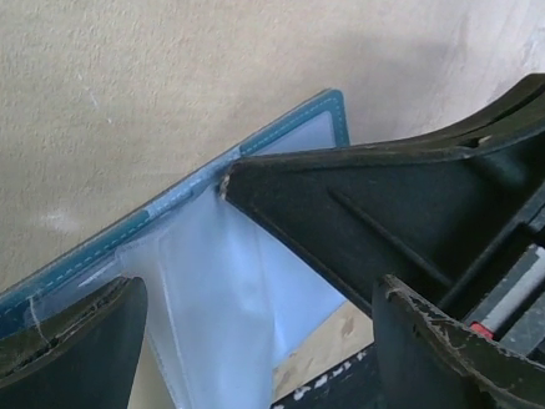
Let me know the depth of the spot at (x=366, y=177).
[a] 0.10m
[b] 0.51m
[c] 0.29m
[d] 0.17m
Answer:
[d] 0.17m
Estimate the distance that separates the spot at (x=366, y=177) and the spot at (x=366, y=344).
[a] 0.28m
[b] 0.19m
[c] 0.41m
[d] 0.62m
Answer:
[b] 0.19m
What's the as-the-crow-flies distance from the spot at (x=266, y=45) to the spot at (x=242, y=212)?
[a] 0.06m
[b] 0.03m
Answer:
[a] 0.06m
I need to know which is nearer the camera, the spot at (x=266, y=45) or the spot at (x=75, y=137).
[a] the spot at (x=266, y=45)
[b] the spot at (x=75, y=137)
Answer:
[b] the spot at (x=75, y=137)
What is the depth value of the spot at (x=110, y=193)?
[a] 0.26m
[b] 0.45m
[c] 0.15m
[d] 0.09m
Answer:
[c] 0.15m
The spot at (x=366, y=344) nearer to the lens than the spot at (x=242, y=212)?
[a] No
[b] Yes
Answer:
[a] No
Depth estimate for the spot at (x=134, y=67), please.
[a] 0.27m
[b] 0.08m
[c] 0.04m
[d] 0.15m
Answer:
[d] 0.15m
